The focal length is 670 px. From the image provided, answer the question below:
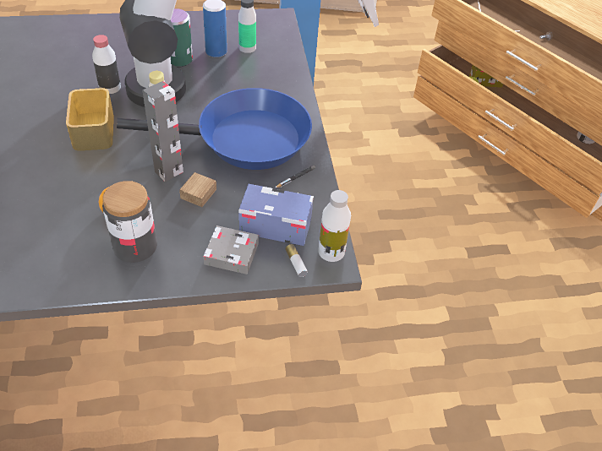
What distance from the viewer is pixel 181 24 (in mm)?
1517

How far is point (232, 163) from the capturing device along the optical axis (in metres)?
1.376

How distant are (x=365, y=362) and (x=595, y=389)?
702mm

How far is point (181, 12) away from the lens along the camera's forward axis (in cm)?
154.0

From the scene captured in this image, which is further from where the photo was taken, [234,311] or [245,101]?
[234,311]

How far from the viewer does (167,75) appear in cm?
148.4

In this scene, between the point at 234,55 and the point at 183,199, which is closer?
the point at 183,199

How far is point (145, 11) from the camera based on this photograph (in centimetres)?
135.2

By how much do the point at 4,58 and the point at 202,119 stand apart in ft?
1.813

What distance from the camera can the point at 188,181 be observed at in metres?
1.319

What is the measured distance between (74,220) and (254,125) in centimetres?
44.0

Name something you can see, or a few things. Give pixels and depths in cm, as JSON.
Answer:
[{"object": "pan", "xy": [248, 127], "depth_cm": 146.6}, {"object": "box", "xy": [231, 249], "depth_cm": 121.2}, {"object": "block", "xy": [198, 189], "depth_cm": 130.6}]

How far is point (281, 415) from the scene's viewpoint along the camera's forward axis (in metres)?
1.926

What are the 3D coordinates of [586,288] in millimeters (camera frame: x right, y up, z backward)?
(976, -216, -2291)

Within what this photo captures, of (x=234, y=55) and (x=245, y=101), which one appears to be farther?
(x=234, y=55)

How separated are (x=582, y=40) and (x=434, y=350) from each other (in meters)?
1.176

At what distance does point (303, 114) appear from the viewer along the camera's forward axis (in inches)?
57.36

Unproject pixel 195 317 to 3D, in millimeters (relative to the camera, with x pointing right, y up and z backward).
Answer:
(-336, -292, -2128)
